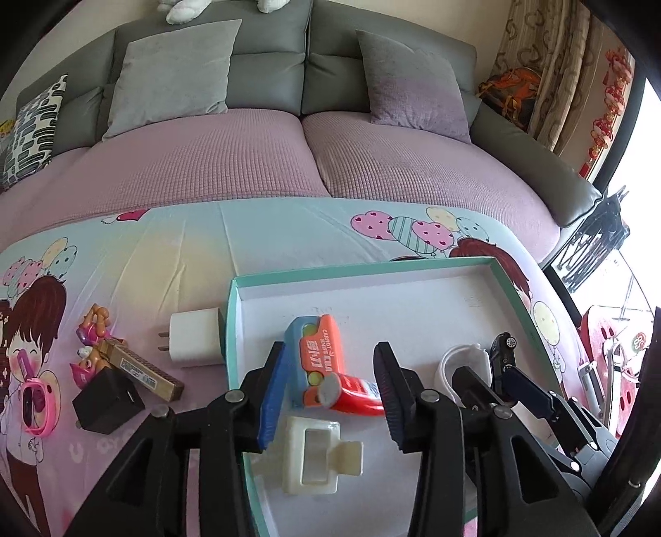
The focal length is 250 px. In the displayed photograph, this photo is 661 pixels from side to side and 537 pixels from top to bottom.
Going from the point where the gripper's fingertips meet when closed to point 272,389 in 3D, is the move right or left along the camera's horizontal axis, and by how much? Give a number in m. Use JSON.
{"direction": "left", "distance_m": 0.021}

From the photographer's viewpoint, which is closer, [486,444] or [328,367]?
[486,444]

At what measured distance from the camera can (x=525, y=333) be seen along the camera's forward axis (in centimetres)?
21.8

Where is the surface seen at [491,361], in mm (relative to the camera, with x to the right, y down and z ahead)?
(148, 70, 189)

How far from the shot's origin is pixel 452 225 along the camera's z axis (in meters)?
0.338

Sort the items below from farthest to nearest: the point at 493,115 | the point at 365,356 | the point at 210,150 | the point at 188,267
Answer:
the point at 493,115 > the point at 210,150 > the point at 188,267 > the point at 365,356

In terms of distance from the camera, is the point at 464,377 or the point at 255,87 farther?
the point at 255,87

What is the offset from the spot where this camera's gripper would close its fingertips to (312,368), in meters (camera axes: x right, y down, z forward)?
(-0.011, 0.022, 0.036)

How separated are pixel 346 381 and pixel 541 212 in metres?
0.799

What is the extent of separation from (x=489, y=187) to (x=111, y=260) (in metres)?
0.729

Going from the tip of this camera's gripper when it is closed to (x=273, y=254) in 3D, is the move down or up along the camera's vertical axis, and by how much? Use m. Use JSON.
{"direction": "up", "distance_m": 0.065}

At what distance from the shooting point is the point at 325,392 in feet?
0.467

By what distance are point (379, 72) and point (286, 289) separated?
2.492 ft

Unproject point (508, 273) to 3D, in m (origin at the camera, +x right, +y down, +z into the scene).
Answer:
(0.250, -0.015, 0.290)

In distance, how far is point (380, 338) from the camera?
0.691 ft

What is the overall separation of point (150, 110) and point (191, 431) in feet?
2.572

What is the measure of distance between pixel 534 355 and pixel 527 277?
141 mm

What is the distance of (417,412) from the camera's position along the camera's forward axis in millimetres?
75

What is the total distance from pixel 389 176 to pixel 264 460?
1.492ft

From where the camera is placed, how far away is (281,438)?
15.2 centimetres

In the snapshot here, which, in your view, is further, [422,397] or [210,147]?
[210,147]

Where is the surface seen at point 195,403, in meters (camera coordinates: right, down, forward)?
(-0.102, 0.090, 0.158)

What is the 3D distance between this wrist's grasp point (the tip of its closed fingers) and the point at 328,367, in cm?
4.3

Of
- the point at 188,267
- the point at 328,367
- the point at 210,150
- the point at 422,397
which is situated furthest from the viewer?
the point at 210,150

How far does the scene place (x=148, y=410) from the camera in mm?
143

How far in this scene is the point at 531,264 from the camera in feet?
1.058

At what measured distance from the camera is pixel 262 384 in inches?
3.44
